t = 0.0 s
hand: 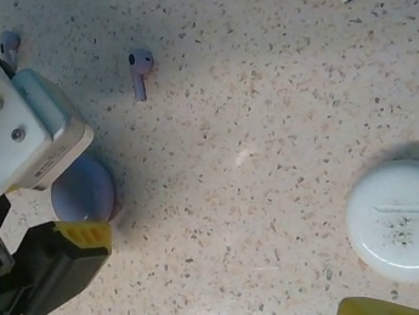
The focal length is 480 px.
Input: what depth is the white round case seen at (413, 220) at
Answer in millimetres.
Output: 197mm.
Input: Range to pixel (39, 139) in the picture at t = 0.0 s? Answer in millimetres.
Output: 189mm.
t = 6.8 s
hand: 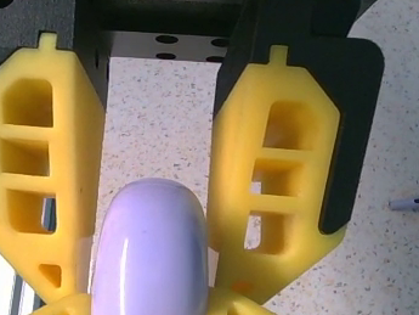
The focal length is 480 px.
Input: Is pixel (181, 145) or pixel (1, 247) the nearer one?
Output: Pixel (1, 247).
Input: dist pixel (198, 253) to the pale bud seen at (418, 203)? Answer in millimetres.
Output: 313mm.
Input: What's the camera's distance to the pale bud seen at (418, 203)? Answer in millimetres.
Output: 359mm.
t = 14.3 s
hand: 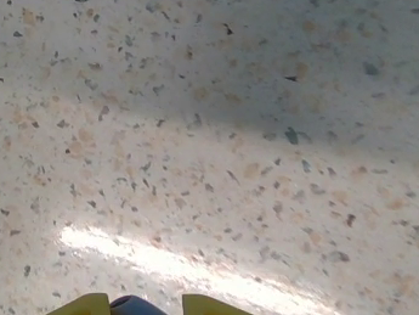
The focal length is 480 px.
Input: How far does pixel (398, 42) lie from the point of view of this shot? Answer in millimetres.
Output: 129mm.
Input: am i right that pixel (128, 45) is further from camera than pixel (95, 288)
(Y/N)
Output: N.
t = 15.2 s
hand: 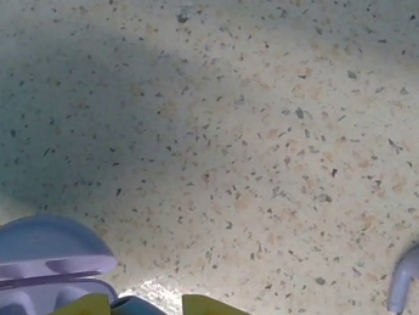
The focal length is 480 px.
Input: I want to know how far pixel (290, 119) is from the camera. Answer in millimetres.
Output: 219mm.
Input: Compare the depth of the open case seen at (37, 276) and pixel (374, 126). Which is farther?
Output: Pixel (374, 126).
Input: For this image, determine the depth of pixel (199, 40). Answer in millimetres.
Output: 227mm.
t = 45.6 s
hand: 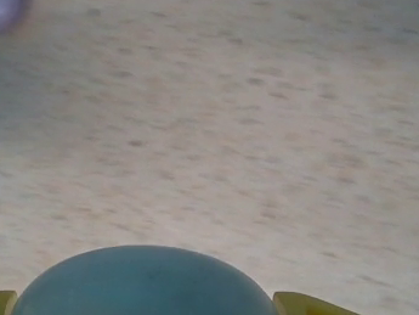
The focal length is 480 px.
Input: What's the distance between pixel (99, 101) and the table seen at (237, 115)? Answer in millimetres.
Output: 79mm.
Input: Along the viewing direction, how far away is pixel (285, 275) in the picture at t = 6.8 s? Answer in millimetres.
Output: 104mm.
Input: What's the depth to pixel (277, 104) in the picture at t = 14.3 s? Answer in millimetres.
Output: 135mm.
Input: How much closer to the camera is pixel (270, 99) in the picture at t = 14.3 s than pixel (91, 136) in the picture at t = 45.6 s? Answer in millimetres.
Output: 124mm.
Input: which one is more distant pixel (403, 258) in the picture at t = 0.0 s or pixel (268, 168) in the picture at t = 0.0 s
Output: Pixel (268, 168) in the picture at t = 0.0 s.
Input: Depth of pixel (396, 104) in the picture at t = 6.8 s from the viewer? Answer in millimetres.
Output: 422mm.
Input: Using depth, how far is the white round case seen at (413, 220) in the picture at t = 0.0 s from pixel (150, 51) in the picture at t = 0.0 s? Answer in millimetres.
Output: 173mm.
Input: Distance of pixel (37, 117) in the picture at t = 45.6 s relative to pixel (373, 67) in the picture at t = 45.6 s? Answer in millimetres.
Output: 183mm.
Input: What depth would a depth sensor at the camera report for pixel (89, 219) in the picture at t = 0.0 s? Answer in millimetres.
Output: 294mm.
